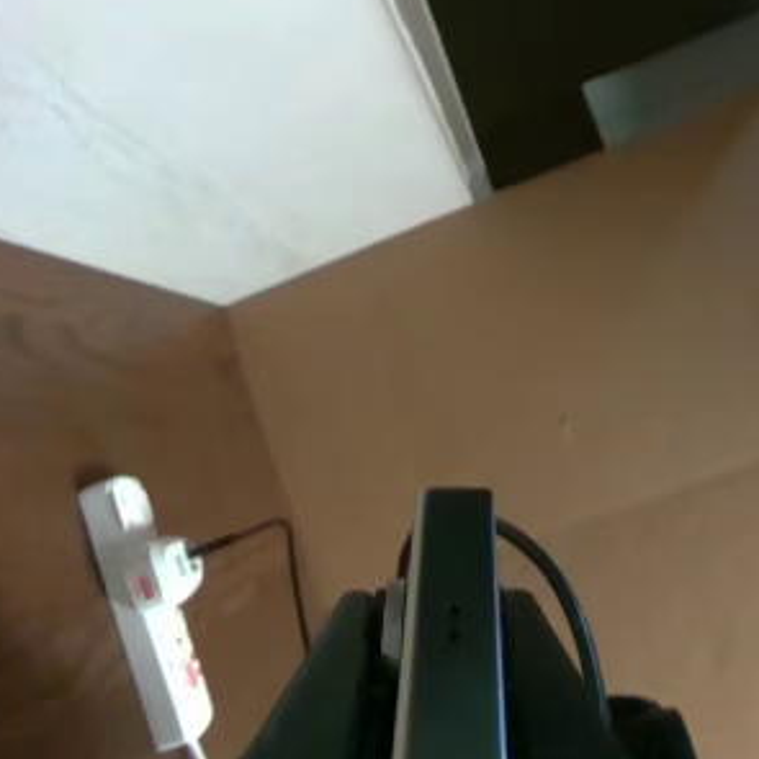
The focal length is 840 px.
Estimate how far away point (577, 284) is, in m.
1.00
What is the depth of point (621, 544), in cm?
96.5
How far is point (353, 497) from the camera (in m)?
1.03
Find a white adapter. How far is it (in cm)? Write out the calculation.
Pixel: (153, 572)
Edge pixels: (122, 478), (202, 733)
Size in pixels = √((202 - 122)² + (733 - 478)²) = 267 px
Actual size ≈ 20.6 cm
Distance from the camera = focal length · actual size / size in pixels = 840 · 20.6 / 267 = 64.8 cm
